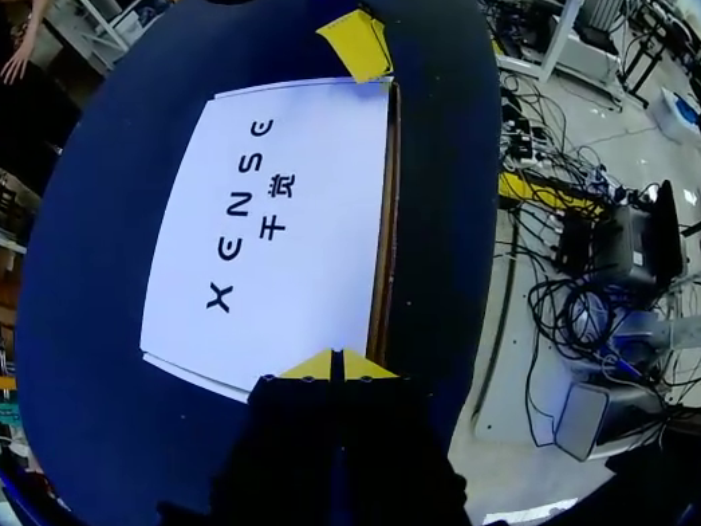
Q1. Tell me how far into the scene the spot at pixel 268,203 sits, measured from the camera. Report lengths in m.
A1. Approximately 0.140 metres

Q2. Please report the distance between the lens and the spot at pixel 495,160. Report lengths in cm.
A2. Approximately 17.4 centimetres

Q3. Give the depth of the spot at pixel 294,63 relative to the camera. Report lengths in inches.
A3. Approximately 8.5 inches

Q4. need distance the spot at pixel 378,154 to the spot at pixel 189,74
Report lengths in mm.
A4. Approximately 289 millimetres

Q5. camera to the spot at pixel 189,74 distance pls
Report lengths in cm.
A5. Approximately 24.4 centimetres

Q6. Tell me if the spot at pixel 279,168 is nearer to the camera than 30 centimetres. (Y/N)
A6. Y

